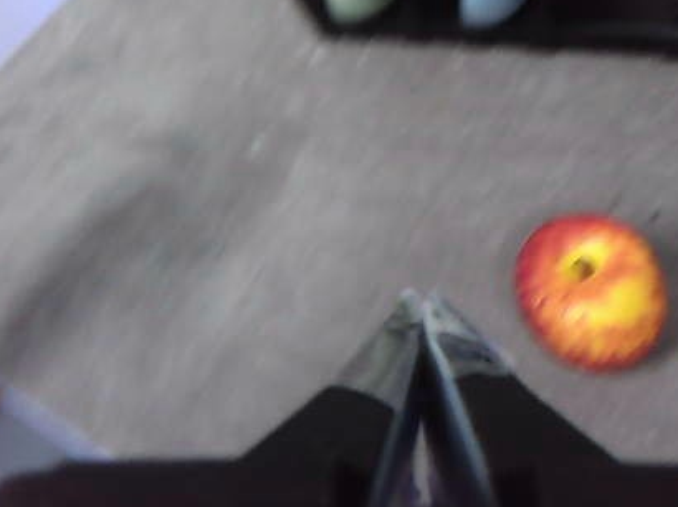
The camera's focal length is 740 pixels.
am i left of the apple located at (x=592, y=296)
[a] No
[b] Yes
[b] Yes
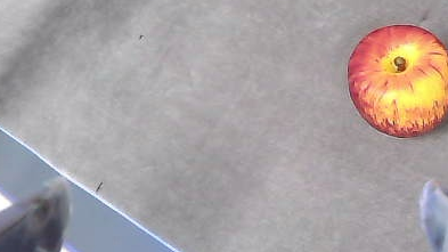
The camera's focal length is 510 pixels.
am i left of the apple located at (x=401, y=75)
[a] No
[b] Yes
[b] Yes
